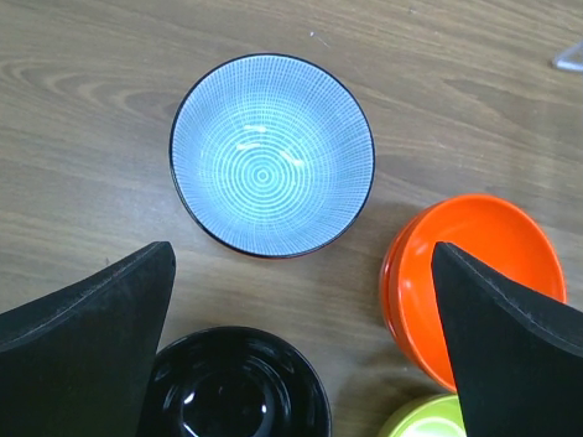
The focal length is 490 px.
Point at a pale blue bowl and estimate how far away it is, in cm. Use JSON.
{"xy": [274, 144], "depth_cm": 29.6}
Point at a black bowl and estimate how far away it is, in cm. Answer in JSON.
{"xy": [235, 407], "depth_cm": 29.6}
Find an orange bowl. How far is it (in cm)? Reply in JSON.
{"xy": [483, 224], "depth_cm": 29.5}
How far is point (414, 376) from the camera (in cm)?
33.5
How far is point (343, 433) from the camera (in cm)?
32.2
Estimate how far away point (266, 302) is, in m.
0.32
